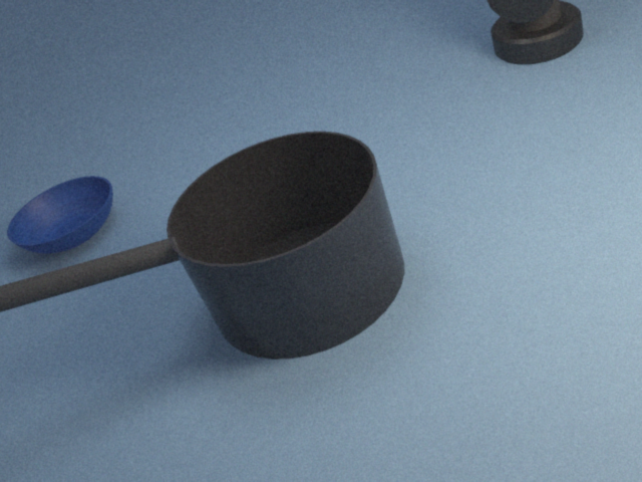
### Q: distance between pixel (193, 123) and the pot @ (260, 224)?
37.1 cm

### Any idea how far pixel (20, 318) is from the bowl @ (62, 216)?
18.4 cm

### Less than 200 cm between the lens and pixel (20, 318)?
Yes

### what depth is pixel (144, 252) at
71.6 cm

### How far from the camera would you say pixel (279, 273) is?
66.3 cm

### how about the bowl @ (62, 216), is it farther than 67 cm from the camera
Yes

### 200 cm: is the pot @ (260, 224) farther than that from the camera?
No

